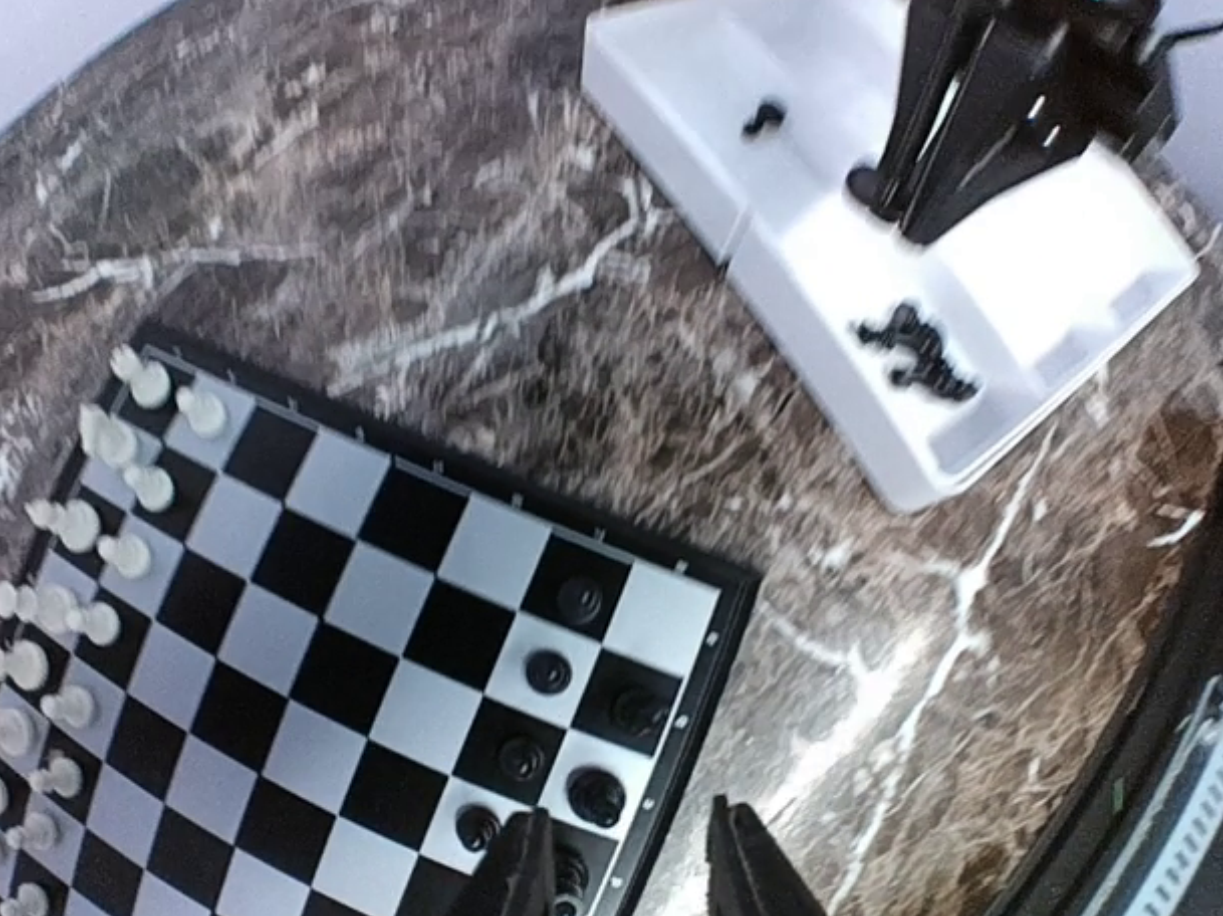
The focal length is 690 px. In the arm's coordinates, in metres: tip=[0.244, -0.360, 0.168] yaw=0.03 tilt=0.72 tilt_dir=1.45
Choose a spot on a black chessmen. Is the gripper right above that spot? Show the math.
Black chessmen: pixel (547, 671)
Going straight down, the gripper lands at: (577, 745)
Gap right in the image ≈ -0.010 m
Gap up in the image ≈ 0.025 m
Image right, in the arm's axes = (cos(yaw), sin(yaw)) = (cos(0.03), sin(0.03)) = (1.000, 0.030)
Image up, in the arm's axes = (-sin(yaw), cos(yaw)) = (-0.030, 1.000)
Move = gap right × image right + gap up × image up = -0.010 × (1.000, 0.030) + 0.025 × (-0.030, 1.000) = (-0.011, 0.025) m
Target = tip + move = (0.244, -0.360) + (-0.011, 0.025) = (0.233, -0.335) m
Length of the move = √((-0.011)² + 0.025²) = 0.027 m
Lined up (within 0.02 m)? 0.027 ≥ 0.02, so no
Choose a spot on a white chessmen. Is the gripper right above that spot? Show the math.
White chessmen: pixel (79, 525)
Going straight down, the gripper lands at: (577, 745)
Gap right in the image ≈ -0.200 m
Gap up in the image ≈ 0.070 m
Image right, in the arm's axes = (cos(yaw), sin(yaw)) = (cos(0.03), sin(0.03)) = (1.000, 0.030)
Image up, in the arm's axes = (-sin(yaw), cos(yaw)) = (-0.030, 1.000)
Move = gap right × image right + gap up × image up = -0.200 × (1.000, 0.030) + 0.070 × (-0.030, 1.000) = (-0.202, 0.064) m
Target = tip + move = (0.244, -0.360) + (-0.202, 0.064) = (0.042, -0.296) m
Length of the move = √((-0.202)² + 0.064²) = 0.212 m
Lined up (within 0.02 m)? 0.212 ≥ 0.02, so no
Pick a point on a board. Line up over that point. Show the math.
Board: pixel (332, 591)
Going straight down, the gripper lands at: (577, 745)
Gap right in the image ≈ -0.087 m
Gap up in the image ≈ 0.052 m
Image right, in the arm's axes = (cos(yaw), sin(yaw)) = (cos(0.03), sin(0.03)) = (1.000, 0.030)
Image up, in the arm's axes = (-sin(yaw), cos(yaw)) = (-0.030, 1.000)
Move = gap right × image right + gap up × image up = -0.087 × (1.000, 0.030) + 0.052 × (-0.030, 1.000) = (-0.089, 0.049) m
Target = tip + move = (0.244, -0.360) + (-0.089, 0.049) = (0.155, -0.311) m
Length of the move = √((-0.089)² + 0.049²) = 0.102 m
Lined up to begin with (within 0.02 m)? 0.102 ≥ 0.02, so no
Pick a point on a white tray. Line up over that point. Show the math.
White tray: pixel (1075, 248)
Going straight down, the gripper lands at: (577, 745)
Gap right in the image ≈ 0.292 m
Gap up in the image ≈ 0.242 m
Image right, in the arm's axes = (cos(yaw), sin(yaw)) = (cos(0.03), sin(0.03)) = (1.000, 0.030)
Image up, in the arm's axes = (-sin(yaw), cos(yaw)) = (-0.030, 1.000)
Move = gap right × image right + gap up × image up = 0.292 × (1.000, 0.030) + 0.242 × (-0.030, 1.000) = (0.285, 0.251) m
Target = tip + move = (0.244, -0.360) + (0.285, 0.251) = (0.529, -0.109) m
Length of the move = √(0.285² + 0.251²) = 0.380 m
Lined up to begin with (within 0.02 m)? 0.380 ≥ 0.02, so no
